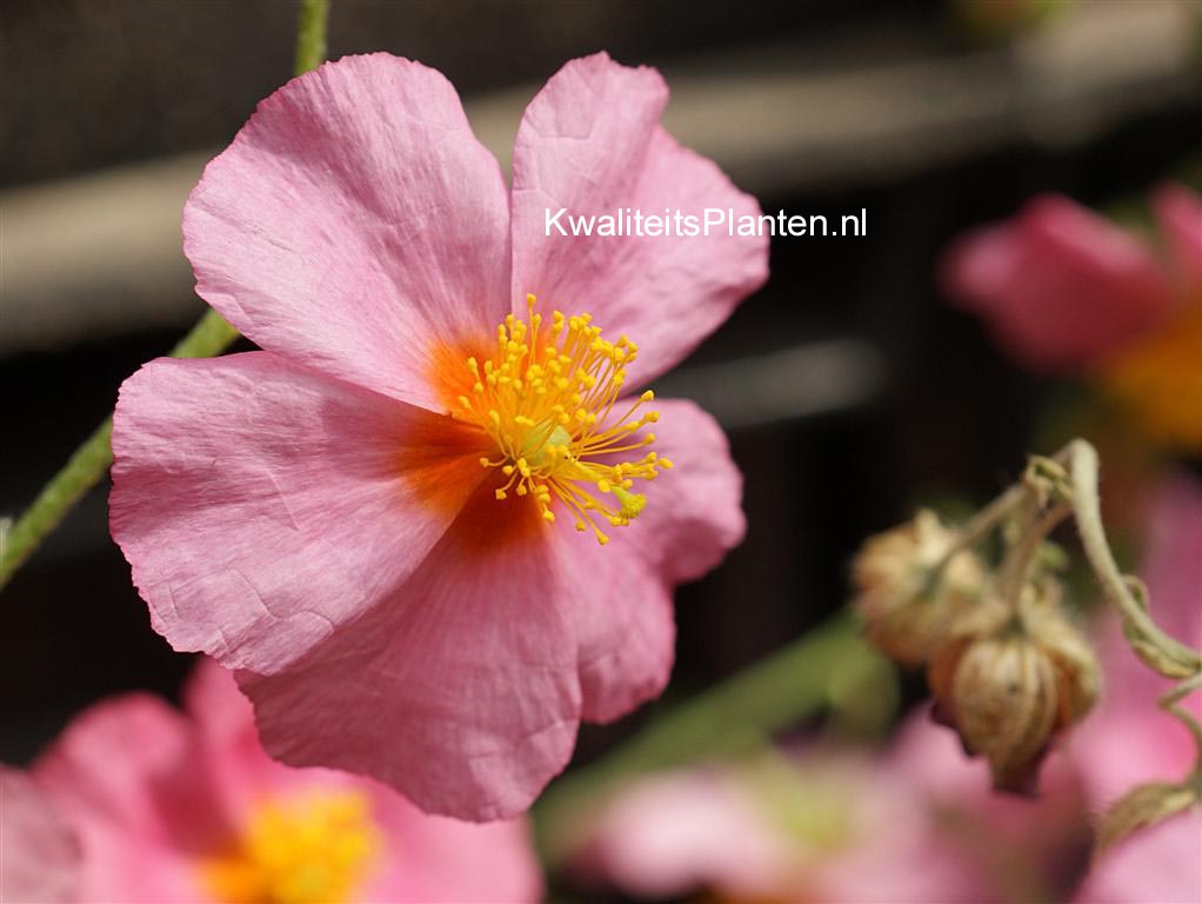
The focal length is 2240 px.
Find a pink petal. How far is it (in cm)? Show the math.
Location: (273, 500)
Opposite edges: (111, 512), (479, 479)
Apparent size = sqrt((479 - 111)^2 + (512 - 479)^2) = 369 px
True size: about 1.3 cm
Distance = focal length * true size / apparent size = 2240 * 1.3 / 369 = 7.9 cm
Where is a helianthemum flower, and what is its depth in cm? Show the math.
Location: (436, 427)
Opposite edges: (382, 777), (448, 85)
Apparent size = sqrt((448 - 382)^2 + (777 - 85)^2) = 695 px
True size: about 2.7 cm
Distance = focal length * true size / apparent size = 2240 * 2.7 / 695 = 8.7 cm
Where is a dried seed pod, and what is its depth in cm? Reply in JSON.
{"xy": [1015, 684], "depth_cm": 9.4}
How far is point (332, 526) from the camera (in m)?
0.084
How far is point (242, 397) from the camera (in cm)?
8.2
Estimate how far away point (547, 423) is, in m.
0.092
